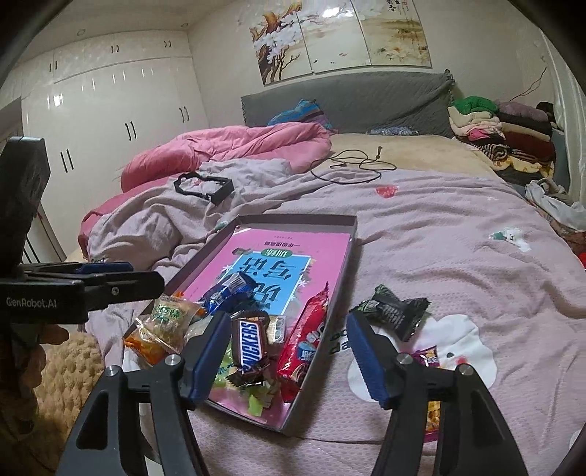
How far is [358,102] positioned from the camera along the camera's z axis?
1.593 metres

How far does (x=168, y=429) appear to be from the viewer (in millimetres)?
41

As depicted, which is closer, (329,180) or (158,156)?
(329,180)

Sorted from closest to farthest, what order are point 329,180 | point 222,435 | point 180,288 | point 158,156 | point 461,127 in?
1. point 222,435
2. point 180,288
3. point 329,180
4. point 158,156
5. point 461,127

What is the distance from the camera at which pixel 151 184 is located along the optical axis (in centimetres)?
55.3

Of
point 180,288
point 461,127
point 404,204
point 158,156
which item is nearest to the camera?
point 180,288

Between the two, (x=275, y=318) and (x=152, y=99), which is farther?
(x=152, y=99)

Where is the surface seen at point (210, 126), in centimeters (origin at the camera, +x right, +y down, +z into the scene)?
(-109.1, -176.1, 253.9)

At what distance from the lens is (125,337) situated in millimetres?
204

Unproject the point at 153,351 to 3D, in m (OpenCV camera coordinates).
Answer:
(-0.147, 0.103, 0.193)

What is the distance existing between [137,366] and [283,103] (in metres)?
2.387

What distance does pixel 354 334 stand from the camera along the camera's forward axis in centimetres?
10.1

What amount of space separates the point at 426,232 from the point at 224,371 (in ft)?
1.104

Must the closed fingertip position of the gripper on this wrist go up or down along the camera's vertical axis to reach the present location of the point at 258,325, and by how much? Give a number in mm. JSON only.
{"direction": "down", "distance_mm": 23}

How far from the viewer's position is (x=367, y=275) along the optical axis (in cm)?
26.4

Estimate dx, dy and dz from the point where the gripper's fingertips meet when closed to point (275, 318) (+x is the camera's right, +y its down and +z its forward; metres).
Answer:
(-0.015, 0.023, 0.079)

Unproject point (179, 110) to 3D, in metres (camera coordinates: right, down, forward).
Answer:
(-1.372, -1.792, 2.093)

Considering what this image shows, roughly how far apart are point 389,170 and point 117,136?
242.1 cm

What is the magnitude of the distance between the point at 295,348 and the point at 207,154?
89.4 centimetres

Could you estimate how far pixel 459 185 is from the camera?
1.444 feet

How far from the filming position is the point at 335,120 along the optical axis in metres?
1.769

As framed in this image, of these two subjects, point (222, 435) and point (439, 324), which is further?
point (439, 324)

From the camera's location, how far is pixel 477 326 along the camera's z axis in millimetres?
160

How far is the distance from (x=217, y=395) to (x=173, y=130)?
2.854 meters

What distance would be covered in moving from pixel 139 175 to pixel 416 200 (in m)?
0.916

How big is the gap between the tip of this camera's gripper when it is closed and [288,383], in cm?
6.2

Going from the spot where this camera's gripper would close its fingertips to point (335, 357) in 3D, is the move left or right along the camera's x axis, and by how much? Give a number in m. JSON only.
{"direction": "right", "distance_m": 0.041}
